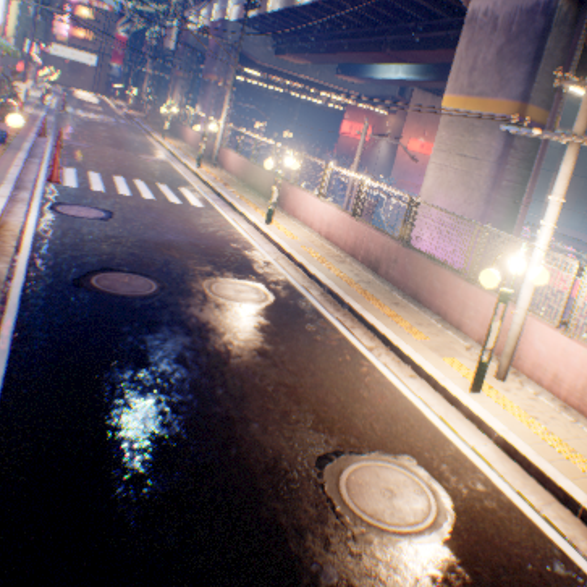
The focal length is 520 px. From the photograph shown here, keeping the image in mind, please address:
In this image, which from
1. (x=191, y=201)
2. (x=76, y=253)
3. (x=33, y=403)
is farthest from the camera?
(x=191, y=201)

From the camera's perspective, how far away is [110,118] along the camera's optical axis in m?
42.7

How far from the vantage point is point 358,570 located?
4703 mm

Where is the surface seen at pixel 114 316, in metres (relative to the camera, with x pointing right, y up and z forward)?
(-2.61, -0.25, 8.40)

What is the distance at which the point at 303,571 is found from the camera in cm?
460

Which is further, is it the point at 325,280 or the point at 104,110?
the point at 104,110

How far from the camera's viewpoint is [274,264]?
42.7ft

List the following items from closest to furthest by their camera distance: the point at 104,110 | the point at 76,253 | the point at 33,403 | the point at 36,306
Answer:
1. the point at 33,403
2. the point at 36,306
3. the point at 76,253
4. the point at 104,110

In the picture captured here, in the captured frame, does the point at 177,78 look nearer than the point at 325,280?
No

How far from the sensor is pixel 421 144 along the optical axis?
45821 millimetres

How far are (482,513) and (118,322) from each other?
557 centimetres

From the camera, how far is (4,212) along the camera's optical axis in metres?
11.9

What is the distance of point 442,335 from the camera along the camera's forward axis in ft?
33.0

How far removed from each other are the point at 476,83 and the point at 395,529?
11253 millimetres

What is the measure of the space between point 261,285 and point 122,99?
77.5 meters

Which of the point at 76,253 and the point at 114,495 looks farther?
the point at 76,253

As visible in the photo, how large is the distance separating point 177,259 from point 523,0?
10.2 meters

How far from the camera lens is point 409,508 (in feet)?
18.1

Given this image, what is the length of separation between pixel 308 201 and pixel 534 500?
42.6 ft

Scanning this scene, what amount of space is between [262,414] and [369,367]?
2.45m

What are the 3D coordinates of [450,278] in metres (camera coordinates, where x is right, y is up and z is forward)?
(3.39, 0.34, 10.75)

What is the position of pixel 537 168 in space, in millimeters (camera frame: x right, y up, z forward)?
(5977, 3046, 11620)

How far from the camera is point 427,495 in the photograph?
577cm
